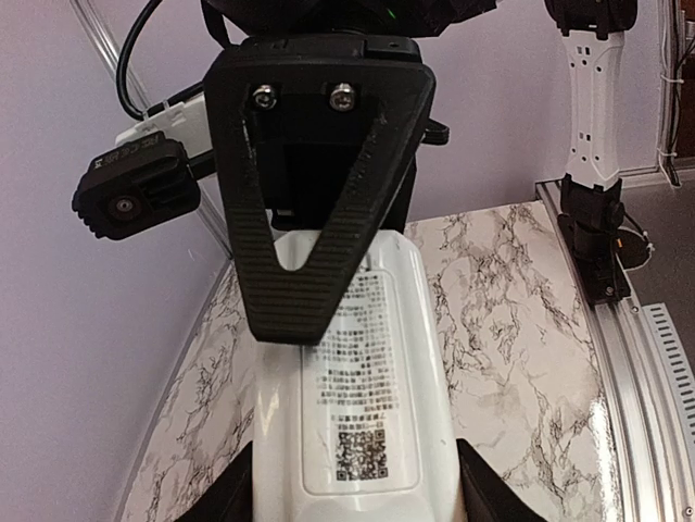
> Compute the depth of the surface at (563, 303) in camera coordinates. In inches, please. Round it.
18 inches.
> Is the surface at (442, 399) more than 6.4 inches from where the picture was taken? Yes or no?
No.
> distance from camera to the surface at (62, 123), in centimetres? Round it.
48 centimetres.
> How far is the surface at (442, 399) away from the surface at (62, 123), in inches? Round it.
29 inches.
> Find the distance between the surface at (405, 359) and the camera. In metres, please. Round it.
0.09 metres.
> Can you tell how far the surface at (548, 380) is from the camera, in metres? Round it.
0.39 metres.
